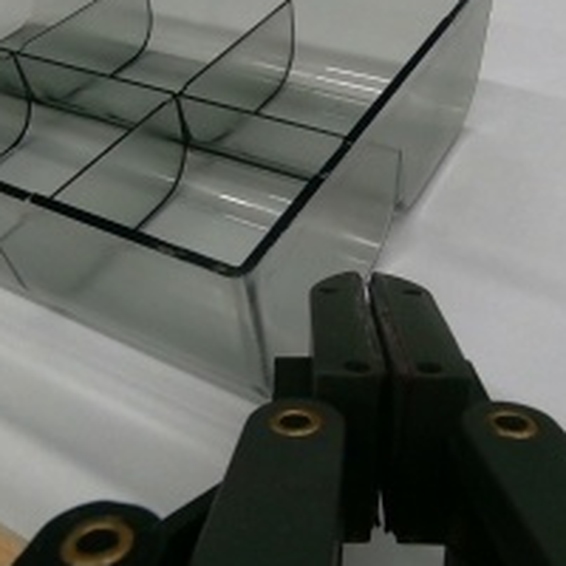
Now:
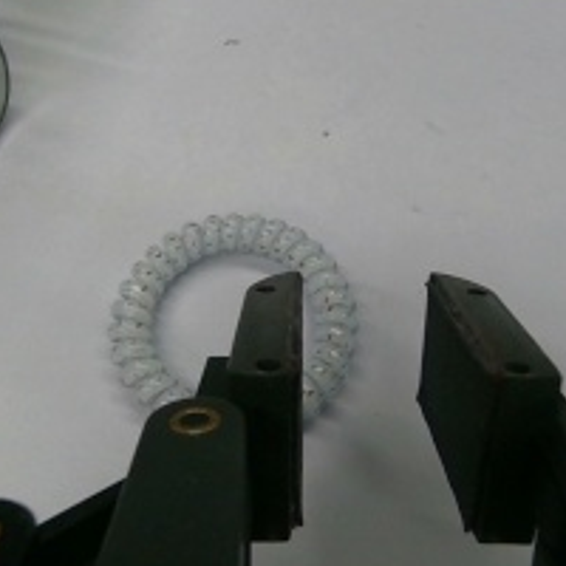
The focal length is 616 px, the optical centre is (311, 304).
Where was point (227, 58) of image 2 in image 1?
out of view
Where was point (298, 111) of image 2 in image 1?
out of view
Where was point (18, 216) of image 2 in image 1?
[490, 202]
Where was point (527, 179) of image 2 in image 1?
out of view
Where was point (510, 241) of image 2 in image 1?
out of view
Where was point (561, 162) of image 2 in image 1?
out of view
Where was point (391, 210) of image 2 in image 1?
out of view
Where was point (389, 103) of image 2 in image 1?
out of view
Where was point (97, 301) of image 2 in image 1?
out of view
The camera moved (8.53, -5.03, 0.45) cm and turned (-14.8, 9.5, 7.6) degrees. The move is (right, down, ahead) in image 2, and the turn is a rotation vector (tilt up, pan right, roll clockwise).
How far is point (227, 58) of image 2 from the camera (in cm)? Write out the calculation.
In image 1: out of view, so can't triangulate
Estimated depth: about 17.3 cm
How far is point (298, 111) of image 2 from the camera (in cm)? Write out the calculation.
In image 1: out of view, so can't triangulate
Estimated depth: about 16.5 cm
